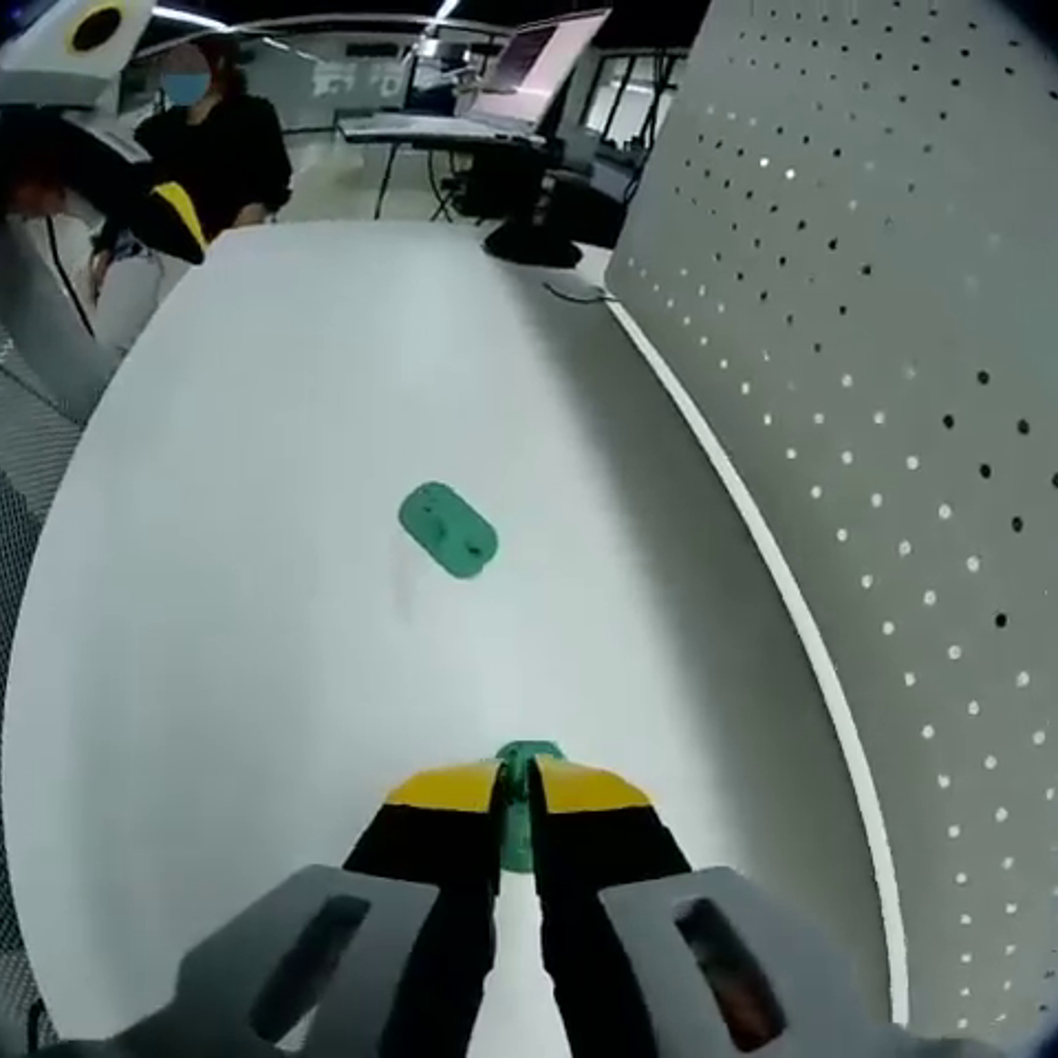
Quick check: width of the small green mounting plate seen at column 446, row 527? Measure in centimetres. 2.4cm
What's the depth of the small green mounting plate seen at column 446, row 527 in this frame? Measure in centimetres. 18.4cm
